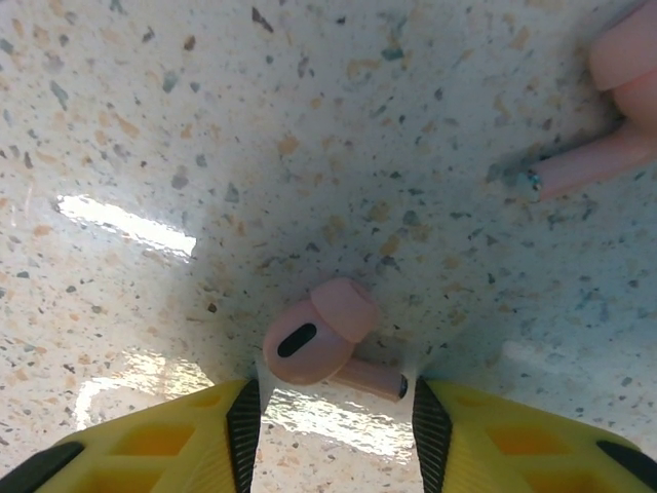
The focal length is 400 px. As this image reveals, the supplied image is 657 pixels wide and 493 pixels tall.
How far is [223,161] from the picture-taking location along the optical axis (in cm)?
7.1

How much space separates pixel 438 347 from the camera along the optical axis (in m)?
0.085

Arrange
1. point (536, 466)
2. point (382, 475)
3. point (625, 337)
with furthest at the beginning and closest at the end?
point (382, 475)
point (625, 337)
point (536, 466)

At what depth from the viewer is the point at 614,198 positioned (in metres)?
0.070

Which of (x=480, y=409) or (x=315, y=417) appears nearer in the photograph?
(x=480, y=409)

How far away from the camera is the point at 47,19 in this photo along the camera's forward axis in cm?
6.3

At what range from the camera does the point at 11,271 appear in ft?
0.271

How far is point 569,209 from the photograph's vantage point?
0.071 meters

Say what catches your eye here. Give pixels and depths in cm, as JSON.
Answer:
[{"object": "salmon-pink earbud", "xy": [318, 341], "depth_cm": 7.7}]

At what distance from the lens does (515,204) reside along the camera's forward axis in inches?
2.81

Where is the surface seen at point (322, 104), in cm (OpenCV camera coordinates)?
(-0.1, -2.4, 6.6)

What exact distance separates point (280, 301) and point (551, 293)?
0.054 meters

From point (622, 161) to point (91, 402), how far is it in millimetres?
121

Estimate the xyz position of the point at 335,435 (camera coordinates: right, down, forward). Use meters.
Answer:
(0.001, 0.045, 0.098)

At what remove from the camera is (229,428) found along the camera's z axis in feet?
0.235

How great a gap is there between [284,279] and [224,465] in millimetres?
34

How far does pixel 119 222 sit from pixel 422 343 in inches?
2.58

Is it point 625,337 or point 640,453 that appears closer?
point 640,453
